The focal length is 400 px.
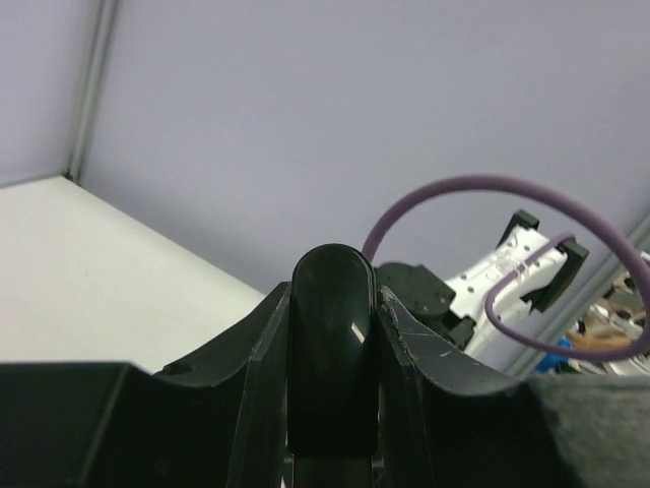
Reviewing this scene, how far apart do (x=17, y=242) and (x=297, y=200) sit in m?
0.460

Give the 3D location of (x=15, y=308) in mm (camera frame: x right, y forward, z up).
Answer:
(-413, 515, -84)

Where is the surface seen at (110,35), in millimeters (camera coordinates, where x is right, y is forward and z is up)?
(-418, 744, 397)

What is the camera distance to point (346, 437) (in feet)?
0.369

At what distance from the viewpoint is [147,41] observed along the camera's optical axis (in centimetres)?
73.2

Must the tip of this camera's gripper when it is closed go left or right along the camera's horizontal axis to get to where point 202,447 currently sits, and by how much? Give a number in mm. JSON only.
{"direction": "left", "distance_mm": 19}

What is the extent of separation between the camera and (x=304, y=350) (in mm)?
116

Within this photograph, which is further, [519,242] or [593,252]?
[593,252]

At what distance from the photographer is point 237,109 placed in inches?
29.08

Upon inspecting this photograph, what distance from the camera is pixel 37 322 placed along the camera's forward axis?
0.513 m

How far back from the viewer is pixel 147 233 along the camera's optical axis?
31.02 inches

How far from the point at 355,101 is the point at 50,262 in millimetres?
557

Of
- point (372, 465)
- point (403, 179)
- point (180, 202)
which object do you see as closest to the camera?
point (372, 465)

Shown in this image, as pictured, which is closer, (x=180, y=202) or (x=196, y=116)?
(x=196, y=116)

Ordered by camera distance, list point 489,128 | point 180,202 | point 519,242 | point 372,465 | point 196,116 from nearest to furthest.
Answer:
point 372,465
point 519,242
point 489,128
point 196,116
point 180,202

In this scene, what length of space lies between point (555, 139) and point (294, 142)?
442mm

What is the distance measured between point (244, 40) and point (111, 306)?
49.6 centimetres

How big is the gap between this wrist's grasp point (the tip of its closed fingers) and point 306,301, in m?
0.030

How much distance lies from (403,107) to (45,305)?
0.620 meters

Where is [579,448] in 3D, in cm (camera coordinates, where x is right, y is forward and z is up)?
(1.9, 3.0, -1.6)

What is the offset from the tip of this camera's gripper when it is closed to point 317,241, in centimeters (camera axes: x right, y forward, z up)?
(-2.7, 64.3, 2.5)

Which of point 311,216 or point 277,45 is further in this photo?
point 311,216

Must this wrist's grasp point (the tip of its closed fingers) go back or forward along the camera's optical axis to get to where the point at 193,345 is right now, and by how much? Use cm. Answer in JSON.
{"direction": "forward", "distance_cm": 45.4}

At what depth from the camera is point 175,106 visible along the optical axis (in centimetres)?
76.4

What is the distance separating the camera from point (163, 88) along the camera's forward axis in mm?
758

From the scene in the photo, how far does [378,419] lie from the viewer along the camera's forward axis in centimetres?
11.7

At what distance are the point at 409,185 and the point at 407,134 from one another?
8.9 cm
